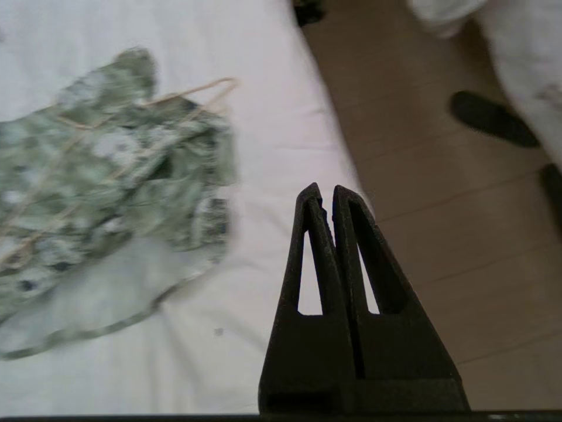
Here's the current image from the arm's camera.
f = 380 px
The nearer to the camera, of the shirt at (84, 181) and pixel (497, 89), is the shirt at (84, 181).
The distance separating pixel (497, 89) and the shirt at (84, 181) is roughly 122.1 centimetres.
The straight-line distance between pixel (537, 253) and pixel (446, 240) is 23.4 centimetres.
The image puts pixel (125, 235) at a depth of 47.9 centimetres.
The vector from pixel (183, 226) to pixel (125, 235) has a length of 8.5 centimetres.
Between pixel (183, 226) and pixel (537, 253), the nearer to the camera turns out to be pixel (183, 226).
